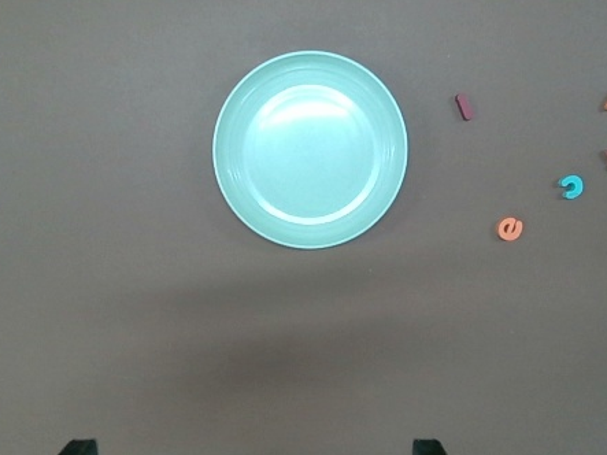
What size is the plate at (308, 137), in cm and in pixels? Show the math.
True size ≈ 19.5 cm
Edges: (241, 219), (378, 81)
Size in the image = √((378 − 241)² + (219 − 81)²) = 194 px
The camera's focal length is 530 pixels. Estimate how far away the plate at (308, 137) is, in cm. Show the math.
Distance = focal length × true size ÷ size in the image = 530 × 19.5 ÷ 194 = 53.3 cm
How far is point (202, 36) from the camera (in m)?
0.540
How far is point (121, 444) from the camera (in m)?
0.612
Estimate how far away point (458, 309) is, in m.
0.591
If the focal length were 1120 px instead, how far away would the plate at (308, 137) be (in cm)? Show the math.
Distance = focal length × true size ÷ size in the image = 1120 × 19.5 ÷ 194 = 112.6 cm
